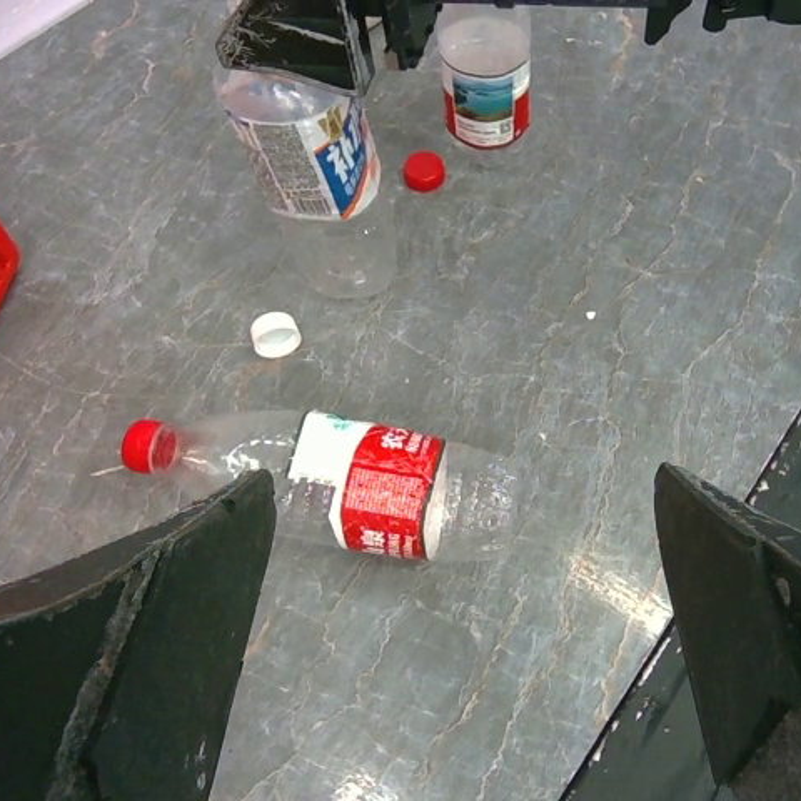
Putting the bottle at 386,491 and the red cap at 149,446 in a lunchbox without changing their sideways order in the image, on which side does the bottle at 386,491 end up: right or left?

right

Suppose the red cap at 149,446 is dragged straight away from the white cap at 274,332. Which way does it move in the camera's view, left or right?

left

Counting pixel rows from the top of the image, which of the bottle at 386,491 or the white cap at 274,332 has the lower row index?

the white cap

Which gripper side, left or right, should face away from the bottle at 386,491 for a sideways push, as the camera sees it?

right

